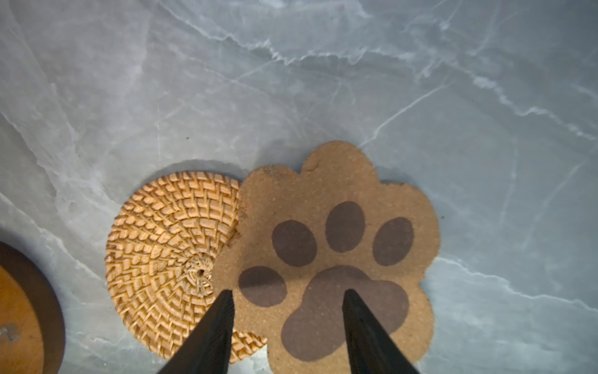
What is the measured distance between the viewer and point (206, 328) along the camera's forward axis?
7.1 cm

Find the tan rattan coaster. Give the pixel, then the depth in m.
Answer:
(168, 246), 0.116 m

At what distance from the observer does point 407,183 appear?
0.368 ft

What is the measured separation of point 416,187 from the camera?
112 millimetres

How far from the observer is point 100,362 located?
0.132m

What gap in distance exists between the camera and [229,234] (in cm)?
11.4

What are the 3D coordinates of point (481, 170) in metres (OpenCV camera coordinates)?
(0.099, -0.005, 0.110)

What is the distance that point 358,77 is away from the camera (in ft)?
0.360

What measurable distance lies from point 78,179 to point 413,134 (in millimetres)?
190

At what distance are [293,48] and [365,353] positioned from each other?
0.421ft

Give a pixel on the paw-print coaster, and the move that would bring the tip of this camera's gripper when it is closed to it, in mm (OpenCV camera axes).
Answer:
(323, 207), offset (17, -37, 15)

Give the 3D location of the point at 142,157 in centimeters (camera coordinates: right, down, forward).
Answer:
(-8.5, -1.2, 11.9)

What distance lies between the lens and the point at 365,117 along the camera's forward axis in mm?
111

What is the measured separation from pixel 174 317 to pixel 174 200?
6.4cm

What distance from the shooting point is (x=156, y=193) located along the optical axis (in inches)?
4.50

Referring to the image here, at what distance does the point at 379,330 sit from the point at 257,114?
4.05 inches
